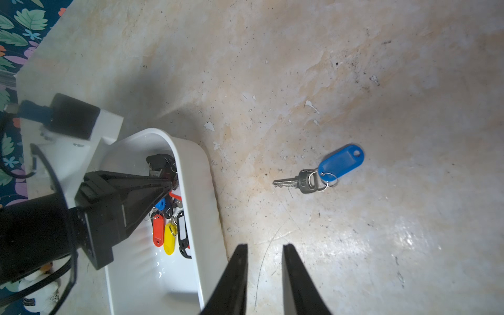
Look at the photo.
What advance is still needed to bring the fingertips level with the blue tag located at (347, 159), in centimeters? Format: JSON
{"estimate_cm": 9.8}

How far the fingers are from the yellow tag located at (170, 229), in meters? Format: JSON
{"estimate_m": 0.223}

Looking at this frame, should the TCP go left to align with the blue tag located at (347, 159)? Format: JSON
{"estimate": false}

